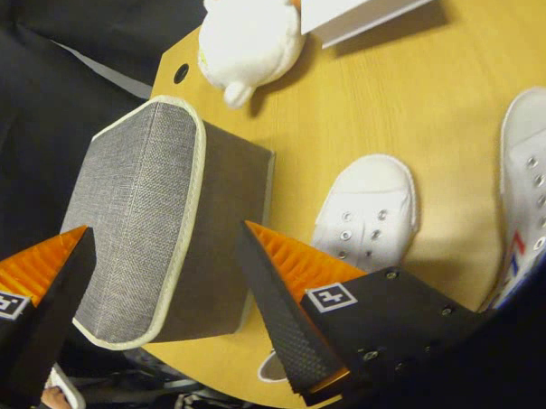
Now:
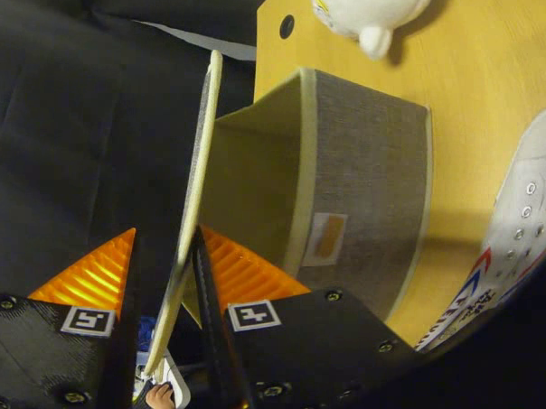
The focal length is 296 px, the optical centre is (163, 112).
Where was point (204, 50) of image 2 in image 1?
[106, 81]
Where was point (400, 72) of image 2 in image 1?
[256, 122]
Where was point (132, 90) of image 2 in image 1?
[30, 105]
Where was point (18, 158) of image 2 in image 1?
out of view
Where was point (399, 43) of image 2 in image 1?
[260, 98]
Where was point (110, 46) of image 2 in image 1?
[22, 59]
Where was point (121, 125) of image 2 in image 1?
[13, 135]
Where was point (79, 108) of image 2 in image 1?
out of view
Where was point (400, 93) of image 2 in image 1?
[252, 138]
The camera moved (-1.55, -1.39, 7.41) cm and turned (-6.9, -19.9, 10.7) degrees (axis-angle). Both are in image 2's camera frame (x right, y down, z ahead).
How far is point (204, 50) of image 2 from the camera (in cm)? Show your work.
In image 1: (106, 81)
Lens distortion: too large to triangulate
Depth ~ 106.3 cm
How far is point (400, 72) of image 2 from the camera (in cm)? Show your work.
In image 1: (256, 122)
Lens distortion: too large to triangulate
Depth ~ 25.4 cm
